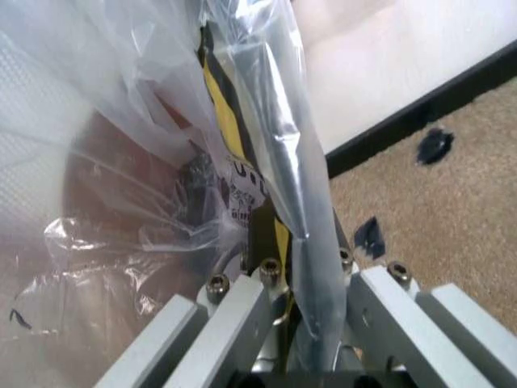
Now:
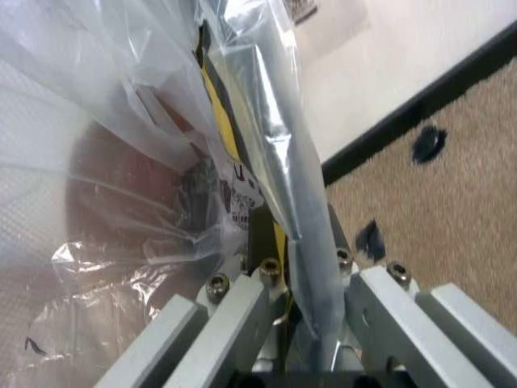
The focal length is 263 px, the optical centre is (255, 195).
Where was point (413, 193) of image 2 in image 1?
[416, 193]
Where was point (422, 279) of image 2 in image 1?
[422, 278]
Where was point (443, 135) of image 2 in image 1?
[450, 139]
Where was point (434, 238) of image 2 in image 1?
[436, 238]
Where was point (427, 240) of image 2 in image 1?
[429, 240]
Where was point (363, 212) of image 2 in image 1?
[363, 209]
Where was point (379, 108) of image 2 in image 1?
[387, 104]
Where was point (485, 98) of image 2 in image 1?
[494, 106]
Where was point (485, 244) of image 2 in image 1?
[489, 247]
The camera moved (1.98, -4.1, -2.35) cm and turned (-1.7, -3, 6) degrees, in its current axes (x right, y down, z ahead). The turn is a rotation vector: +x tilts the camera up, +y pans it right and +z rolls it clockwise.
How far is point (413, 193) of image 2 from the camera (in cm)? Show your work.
Match in image 1: (416, 193)
Lens distortion: small
With the camera's turn undone = (416, 193) rotated by (1.7, 3, -6) degrees = (434, 167)
Shift in y = 167 - 193 = -26 px
Pixels from centre = 167 - 195 = -28 px
Depth = (focal length · move down - pixels from centre · move ahead) / shift = (263 · (-4.1) - (-28) · (-2.35)) / (-26) = (-1078.3 - 65.8) / (-26) = -1144.1 / (-26) = 44.0 cm
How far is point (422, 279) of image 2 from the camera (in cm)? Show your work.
Match in image 1: (422, 278)
Lens distortion: small, but non-square pixels can throw off triangulation
Estimated depth ≈ 38.8 cm
